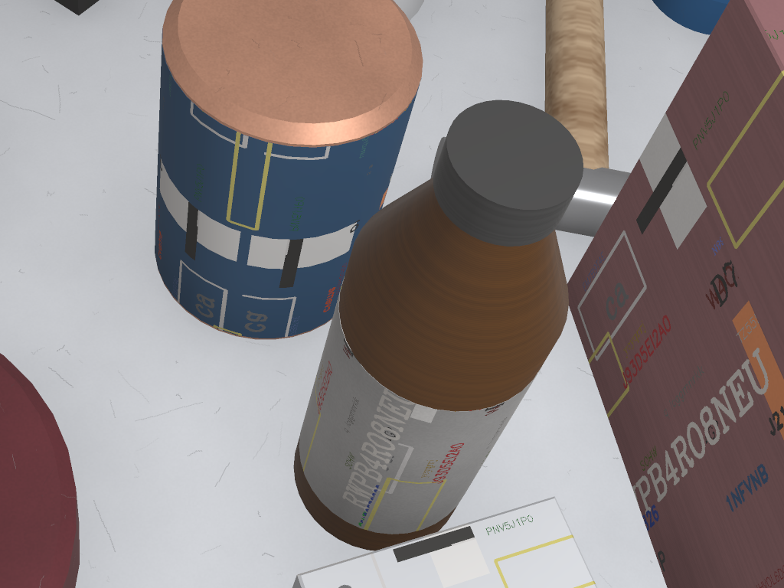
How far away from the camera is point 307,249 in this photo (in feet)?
1.141

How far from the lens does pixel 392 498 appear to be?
325mm

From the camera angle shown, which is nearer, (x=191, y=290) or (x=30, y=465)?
(x=30, y=465)

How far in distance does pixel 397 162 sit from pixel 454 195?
21.0 centimetres

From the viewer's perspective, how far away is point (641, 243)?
0.368 meters

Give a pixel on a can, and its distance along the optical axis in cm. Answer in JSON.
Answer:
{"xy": [276, 152], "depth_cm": 30.8}

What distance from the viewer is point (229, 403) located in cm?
37.7

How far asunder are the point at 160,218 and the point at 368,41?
0.094 metres

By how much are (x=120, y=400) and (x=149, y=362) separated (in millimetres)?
17

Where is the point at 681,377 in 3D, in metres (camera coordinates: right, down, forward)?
(0.089, 0.025, 0.351)

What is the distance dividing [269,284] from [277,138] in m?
0.069

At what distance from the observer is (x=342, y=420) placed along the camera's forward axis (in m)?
0.308

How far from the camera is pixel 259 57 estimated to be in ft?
1.030

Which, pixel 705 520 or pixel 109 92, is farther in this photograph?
pixel 109 92

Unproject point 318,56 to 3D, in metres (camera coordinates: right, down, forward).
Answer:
(-0.021, -0.066, 0.318)

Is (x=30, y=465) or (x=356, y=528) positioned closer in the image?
(x=30, y=465)

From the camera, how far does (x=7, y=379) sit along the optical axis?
32.9 centimetres

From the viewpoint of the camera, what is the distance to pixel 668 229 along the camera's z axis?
35.2cm
